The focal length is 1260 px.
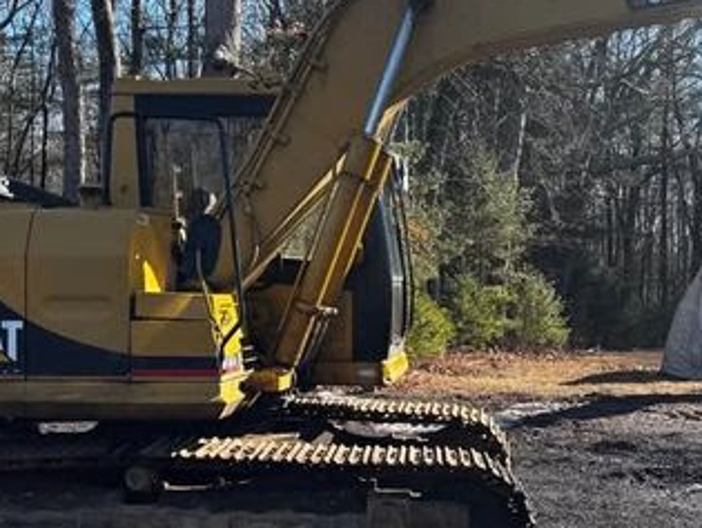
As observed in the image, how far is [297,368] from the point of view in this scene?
7.32 meters

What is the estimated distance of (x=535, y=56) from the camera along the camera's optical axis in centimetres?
2381

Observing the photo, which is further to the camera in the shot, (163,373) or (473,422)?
(473,422)

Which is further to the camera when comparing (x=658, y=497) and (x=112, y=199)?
(x=658, y=497)

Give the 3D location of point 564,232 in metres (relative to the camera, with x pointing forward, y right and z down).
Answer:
(36.24, 6.22, -0.91)

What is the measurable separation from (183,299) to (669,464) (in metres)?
6.35

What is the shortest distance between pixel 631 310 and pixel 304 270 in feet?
102

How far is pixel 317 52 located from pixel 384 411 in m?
2.35

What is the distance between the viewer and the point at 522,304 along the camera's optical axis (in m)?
27.5

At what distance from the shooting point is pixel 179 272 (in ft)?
22.5

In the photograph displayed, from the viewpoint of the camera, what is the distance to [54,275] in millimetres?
6666

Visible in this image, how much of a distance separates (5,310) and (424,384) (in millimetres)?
12642

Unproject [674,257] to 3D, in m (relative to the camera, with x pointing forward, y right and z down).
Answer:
(50.15, 13.09, -0.28)

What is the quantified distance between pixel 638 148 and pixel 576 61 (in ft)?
53.5

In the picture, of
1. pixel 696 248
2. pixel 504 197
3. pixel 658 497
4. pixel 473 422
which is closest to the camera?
pixel 473 422

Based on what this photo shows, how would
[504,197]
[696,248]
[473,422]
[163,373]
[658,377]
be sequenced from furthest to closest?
1. [696,248]
2. [504,197]
3. [658,377]
4. [473,422]
5. [163,373]

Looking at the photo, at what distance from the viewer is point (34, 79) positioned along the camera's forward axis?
44716 millimetres

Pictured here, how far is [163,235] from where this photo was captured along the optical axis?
6.87m

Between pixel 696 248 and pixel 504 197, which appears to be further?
pixel 696 248

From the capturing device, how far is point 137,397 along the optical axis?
660 cm

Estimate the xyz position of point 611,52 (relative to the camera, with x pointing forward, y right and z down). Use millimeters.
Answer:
(32140, 6730, -5473)

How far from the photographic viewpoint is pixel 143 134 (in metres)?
7.41

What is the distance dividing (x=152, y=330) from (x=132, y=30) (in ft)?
93.3
